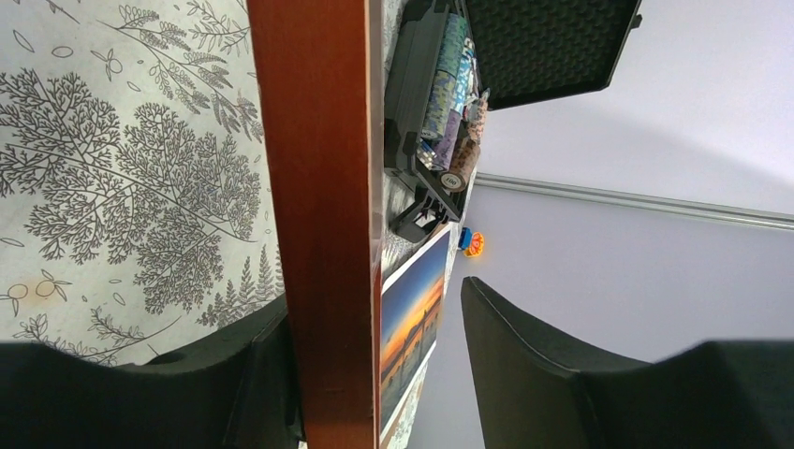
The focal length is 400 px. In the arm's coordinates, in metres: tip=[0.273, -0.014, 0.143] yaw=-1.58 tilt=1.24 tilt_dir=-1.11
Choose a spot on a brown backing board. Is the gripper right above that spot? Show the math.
Brown backing board: pixel (316, 37)
Spot straight below the gripper: (133, 225)
Error right in the picture ≈ -0.060 m, after correcting for the viewing angle (in raw pixels, the point is right of the landing spot)
Error up in the picture ≈ 0.080 m
Picture right, in the arm's axes = (cos(yaw), sin(yaw)) = (cos(-1.58), sin(-1.58)) = (-0.009, -1.000)
Picture up, in the arm's axes = (-sin(yaw), cos(yaw)) = (1.000, -0.009)
Move = error right × picture right + error up × picture up = -0.060 × (-0.009, -1.000) + 0.080 × (1.000, -0.009) = (0.081, 0.059) m
New position = tip + move = (0.273, -0.014) + (0.081, 0.059) = (0.354, 0.045) m
Distance to move = √(0.081² + 0.059²) = 0.100 m
Lined up (within 0.02 m)? 0.100 ≥ 0.02, so no
